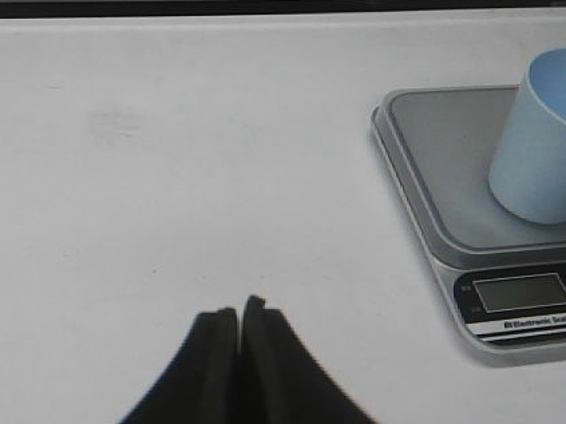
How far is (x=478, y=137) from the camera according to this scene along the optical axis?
1.501 feet

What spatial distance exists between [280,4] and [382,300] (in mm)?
312

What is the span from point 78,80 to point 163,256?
180mm

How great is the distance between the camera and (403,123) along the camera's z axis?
458 millimetres

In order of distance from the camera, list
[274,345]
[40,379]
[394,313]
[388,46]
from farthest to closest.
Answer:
[388,46]
[394,313]
[40,379]
[274,345]

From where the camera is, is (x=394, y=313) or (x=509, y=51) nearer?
(x=394, y=313)

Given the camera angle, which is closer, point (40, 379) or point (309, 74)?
point (40, 379)

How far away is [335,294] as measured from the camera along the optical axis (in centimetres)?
40.3

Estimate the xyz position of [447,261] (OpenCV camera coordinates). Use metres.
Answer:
(0.099, 0.030, 0.405)

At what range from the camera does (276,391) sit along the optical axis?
9.0 centimetres

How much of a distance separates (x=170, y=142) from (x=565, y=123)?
0.256m

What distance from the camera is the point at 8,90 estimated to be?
1.578ft

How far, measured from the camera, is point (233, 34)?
0.563 meters

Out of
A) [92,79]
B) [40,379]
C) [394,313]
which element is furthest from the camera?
[92,79]

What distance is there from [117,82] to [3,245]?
6.67 inches

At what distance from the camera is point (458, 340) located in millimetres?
394

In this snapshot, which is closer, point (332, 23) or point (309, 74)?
point (309, 74)

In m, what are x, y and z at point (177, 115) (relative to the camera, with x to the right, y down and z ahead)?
(-0.079, -0.072, 0.487)

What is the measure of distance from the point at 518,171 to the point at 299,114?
178 millimetres

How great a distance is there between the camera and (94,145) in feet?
1.499

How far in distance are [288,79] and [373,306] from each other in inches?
8.52

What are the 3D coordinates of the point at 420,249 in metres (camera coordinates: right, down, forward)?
(0.089, 0.024, 0.435)

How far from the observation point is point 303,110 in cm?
51.0
